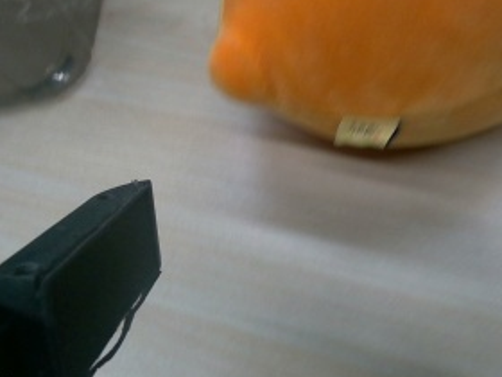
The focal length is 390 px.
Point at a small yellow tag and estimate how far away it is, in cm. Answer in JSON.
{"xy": [368, 133], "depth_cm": 12.0}
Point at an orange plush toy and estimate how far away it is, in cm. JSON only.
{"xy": [398, 47], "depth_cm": 10.6}
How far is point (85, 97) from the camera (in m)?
0.193
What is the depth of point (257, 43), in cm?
12.0
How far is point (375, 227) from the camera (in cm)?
14.9
